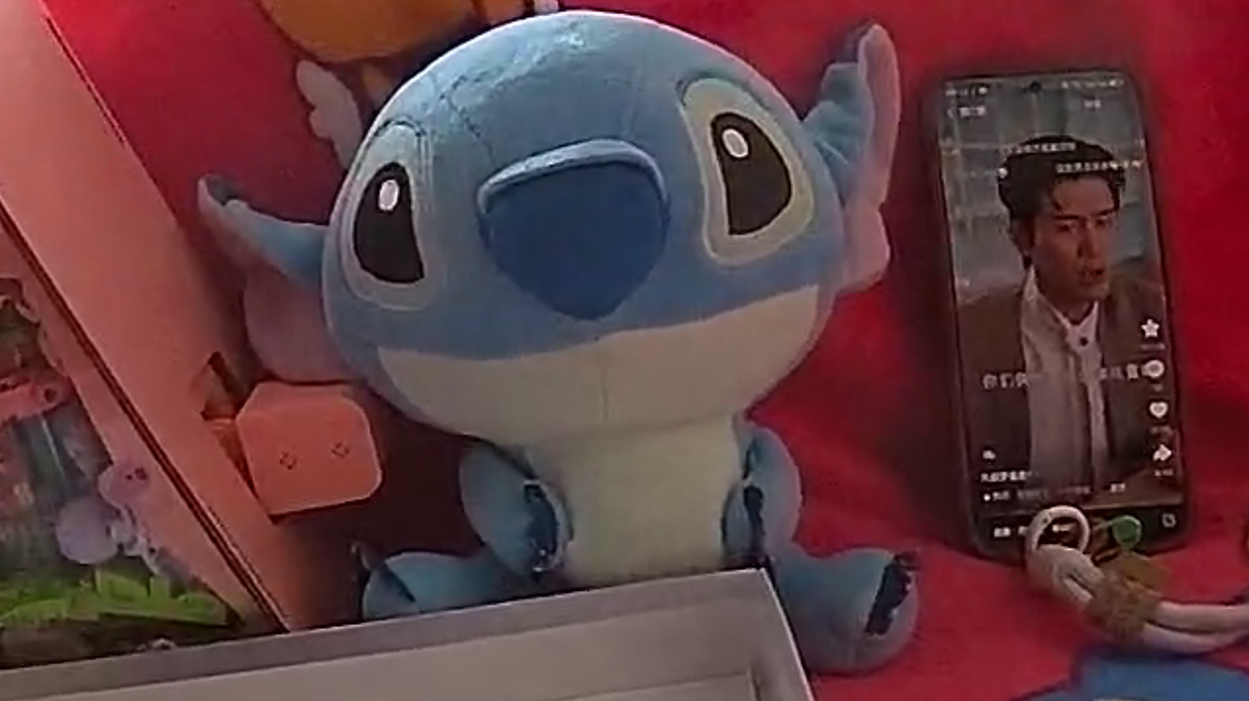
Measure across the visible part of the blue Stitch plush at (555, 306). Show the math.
Physical size ≈ 16.0 cm
Edges: (545, 15), (565, 584)
Apparent size = √((565 − 545)² + (584 − 15)²) = 569 px
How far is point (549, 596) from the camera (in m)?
0.40
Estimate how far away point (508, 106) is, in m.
0.38
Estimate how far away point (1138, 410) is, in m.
0.45
